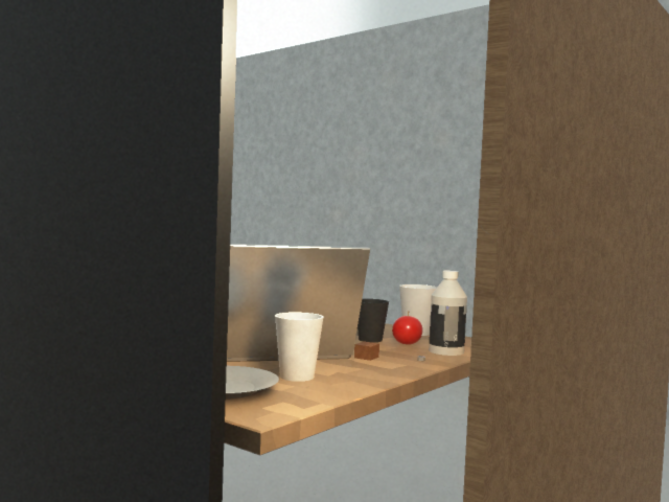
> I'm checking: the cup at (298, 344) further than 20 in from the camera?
yes
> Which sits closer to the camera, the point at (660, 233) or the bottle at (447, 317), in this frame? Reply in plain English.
In the depth comparison of the point at (660, 233) and the bottle at (447, 317), the closer one is the point at (660, 233).
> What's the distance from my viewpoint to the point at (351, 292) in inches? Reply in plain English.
Measured from the camera, the point at (351, 292) is 45.7 in away.
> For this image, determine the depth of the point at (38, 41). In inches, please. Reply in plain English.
The image puts the point at (38, 41) at a depth of 36.4 in.
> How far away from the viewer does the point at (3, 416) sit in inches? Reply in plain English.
The camera is separated from the point at (3, 416) by 39.6 in.
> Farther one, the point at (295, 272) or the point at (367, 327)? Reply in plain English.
Measured from the camera, the farther of the point at (295, 272) and the point at (367, 327) is the point at (367, 327).
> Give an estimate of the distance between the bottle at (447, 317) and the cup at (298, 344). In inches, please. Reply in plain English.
The distance from the bottle at (447, 317) to the cup at (298, 344) is 14.2 in.
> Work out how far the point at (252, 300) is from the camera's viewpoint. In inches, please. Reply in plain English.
The point at (252, 300) is at a depth of 44.1 in.
